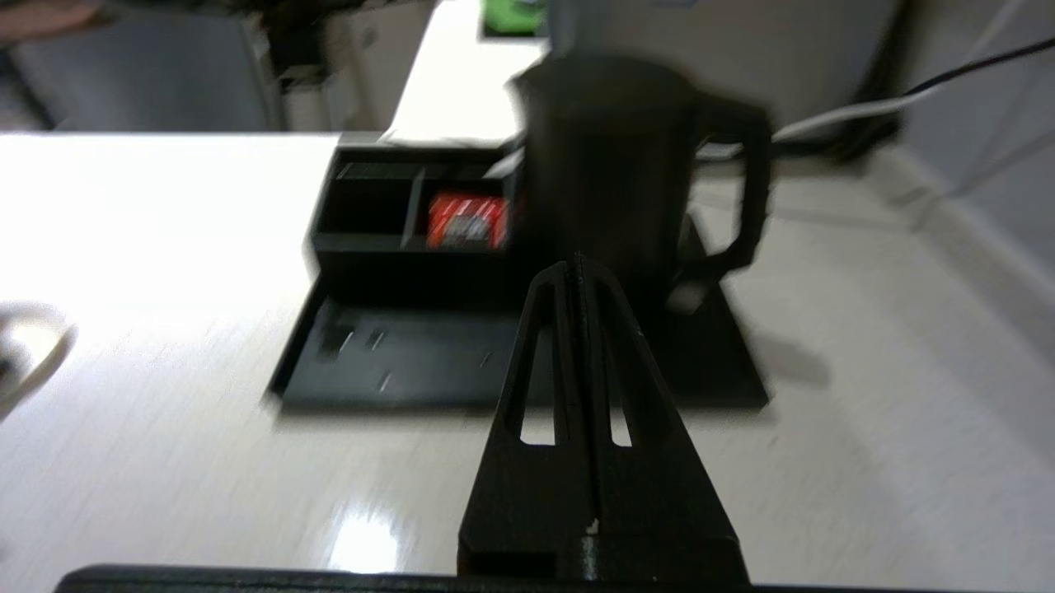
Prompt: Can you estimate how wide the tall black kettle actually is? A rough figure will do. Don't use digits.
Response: sixteen centimetres

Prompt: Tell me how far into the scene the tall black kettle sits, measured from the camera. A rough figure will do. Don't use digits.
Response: thirty-one centimetres

